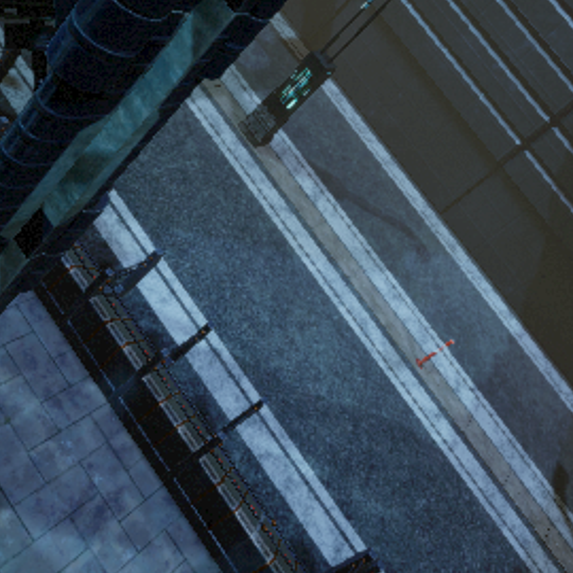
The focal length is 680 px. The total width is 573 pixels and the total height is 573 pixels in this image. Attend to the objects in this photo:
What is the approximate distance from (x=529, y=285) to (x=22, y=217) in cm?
1431

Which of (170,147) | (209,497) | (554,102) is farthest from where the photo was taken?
(554,102)

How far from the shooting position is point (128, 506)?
9.18 metres

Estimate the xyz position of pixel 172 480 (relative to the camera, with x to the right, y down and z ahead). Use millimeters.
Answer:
(-1295, 2275, 9446)

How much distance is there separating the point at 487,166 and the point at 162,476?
11000 mm

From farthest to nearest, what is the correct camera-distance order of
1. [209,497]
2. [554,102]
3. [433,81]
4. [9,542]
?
[433,81] > [554,102] > [209,497] > [9,542]

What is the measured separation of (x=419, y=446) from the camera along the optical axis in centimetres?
1275

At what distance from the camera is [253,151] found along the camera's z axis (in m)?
14.3

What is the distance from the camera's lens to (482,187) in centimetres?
1687

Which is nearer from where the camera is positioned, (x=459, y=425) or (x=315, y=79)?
(x=315, y=79)

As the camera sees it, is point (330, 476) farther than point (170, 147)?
No

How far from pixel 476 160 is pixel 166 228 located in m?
8.68

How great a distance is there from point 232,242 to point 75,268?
11.7 feet

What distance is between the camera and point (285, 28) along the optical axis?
18.0 m

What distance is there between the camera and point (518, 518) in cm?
1346

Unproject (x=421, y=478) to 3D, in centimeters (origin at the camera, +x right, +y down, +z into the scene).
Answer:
(240, 321, 1237)

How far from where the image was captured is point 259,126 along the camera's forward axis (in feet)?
46.0

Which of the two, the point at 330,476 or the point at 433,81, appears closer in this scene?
the point at 330,476

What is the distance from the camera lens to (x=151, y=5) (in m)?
3.64

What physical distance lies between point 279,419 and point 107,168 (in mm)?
6549

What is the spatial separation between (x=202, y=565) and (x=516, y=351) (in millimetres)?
9941

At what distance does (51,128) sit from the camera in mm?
4438

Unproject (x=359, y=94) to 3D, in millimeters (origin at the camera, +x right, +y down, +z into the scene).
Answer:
(1976, -5258, 17931)
